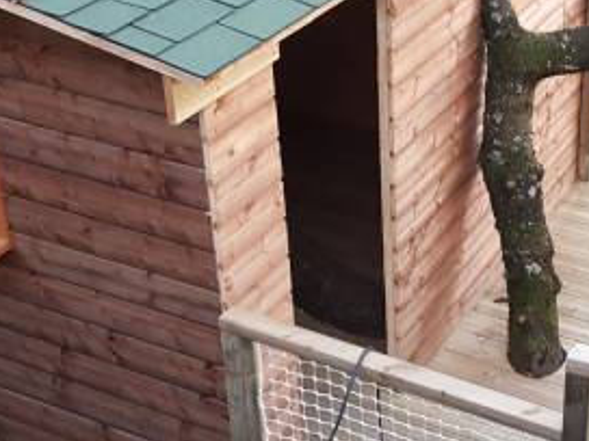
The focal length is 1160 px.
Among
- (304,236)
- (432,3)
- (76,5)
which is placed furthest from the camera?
(304,236)

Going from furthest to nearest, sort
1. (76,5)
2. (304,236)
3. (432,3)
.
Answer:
(304,236)
(432,3)
(76,5)

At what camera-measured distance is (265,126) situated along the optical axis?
13.1 feet

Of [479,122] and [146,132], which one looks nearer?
[146,132]

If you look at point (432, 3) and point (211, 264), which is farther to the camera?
point (432, 3)

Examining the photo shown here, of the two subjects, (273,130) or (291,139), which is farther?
(291,139)

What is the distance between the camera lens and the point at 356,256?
587cm

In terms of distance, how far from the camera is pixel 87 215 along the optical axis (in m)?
4.14

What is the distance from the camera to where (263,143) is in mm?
4013

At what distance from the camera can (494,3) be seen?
522 centimetres

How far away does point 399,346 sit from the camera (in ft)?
16.9

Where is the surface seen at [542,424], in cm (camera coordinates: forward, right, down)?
(318, 69, 57)

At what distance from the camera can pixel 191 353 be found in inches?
163

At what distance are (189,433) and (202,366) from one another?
1.11ft

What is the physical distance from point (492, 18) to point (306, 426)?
6.98 feet

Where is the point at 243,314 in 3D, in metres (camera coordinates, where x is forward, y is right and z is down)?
(3.92, -0.16, 0.31)

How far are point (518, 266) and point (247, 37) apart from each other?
2.24 meters

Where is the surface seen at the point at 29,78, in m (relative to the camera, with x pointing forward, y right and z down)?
(4.02, -0.87, -0.48)

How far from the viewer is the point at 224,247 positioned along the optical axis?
3880 mm

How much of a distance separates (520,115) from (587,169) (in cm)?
157

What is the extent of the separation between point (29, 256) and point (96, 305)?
0.31 meters

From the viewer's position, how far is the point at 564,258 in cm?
606

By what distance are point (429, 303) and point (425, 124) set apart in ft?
2.91
